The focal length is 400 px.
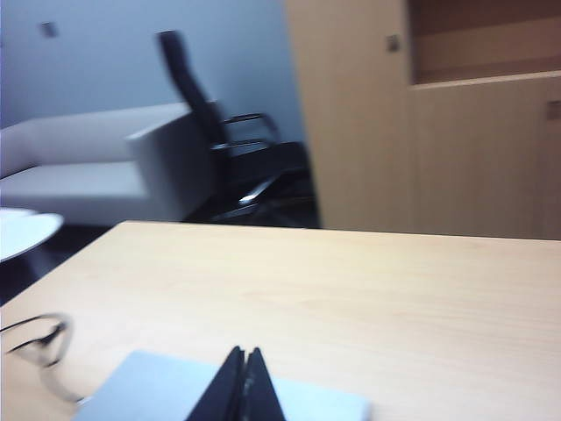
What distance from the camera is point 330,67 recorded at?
5.890 ft

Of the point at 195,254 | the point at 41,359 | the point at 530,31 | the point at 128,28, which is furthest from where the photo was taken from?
the point at 128,28

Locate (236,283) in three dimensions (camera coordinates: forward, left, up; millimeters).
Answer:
(686, 85, -128)

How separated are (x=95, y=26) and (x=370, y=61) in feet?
6.627

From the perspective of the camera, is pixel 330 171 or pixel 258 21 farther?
pixel 258 21

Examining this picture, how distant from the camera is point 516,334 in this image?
1.604 feet

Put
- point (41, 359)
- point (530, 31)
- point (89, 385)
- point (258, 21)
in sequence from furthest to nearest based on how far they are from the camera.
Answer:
1. point (258, 21)
2. point (530, 31)
3. point (41, 359)
4. point (89, 385)

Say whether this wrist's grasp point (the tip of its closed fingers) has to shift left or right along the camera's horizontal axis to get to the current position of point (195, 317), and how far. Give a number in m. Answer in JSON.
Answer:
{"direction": "left", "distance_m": 0.131}

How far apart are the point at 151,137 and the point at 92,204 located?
0.629 m

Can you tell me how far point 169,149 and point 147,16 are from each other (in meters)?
0.970

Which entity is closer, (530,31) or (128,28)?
(530,31)

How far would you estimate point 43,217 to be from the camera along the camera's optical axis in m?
2.126

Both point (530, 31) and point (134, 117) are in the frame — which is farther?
point (134, 117)

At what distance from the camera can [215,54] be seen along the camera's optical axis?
250.5 cm

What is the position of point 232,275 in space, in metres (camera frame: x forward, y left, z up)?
(0.710, 0.094, -0.119)

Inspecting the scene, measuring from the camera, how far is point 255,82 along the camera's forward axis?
2497 mm

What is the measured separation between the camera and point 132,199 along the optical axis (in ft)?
7.355

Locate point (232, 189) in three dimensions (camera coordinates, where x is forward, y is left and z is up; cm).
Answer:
(219.4, 29.1, 10.6)

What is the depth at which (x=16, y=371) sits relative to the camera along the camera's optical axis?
58.1cm

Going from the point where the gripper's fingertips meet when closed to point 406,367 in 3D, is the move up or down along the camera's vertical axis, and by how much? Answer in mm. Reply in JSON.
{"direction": "down", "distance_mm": 150}

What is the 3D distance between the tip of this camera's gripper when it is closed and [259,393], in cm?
1.5

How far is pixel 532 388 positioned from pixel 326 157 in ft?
5.434

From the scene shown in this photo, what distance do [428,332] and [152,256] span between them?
55.7cm

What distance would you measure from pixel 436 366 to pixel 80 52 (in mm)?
3189

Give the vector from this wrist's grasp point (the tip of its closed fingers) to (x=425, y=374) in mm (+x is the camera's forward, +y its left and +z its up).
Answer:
(364, -170, -153)

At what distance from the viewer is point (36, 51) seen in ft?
9.817

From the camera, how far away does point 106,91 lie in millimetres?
2948
